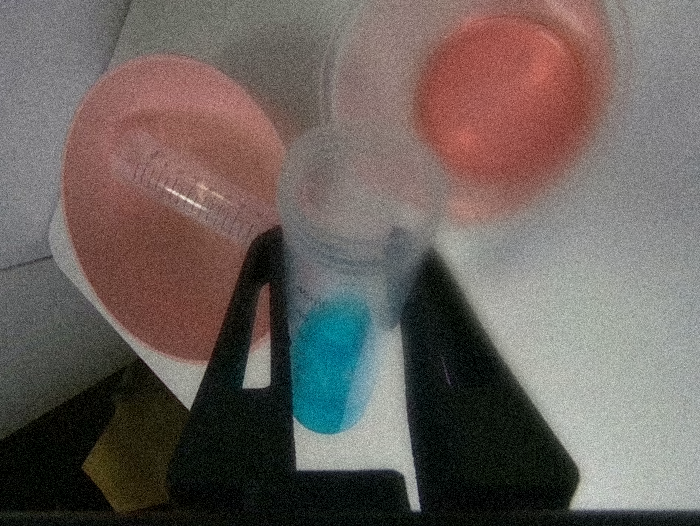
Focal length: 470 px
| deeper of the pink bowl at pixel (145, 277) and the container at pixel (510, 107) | The pink bowl |
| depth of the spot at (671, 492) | 247 mm |
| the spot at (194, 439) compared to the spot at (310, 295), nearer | The spot at (194, 439) |
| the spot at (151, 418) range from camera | 1513 mm |
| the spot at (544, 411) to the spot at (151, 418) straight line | 1535 mm |
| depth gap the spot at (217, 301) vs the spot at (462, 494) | 208 mm |
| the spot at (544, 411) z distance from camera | 260 mm |
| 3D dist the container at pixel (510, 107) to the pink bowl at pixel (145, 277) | 215 mm |
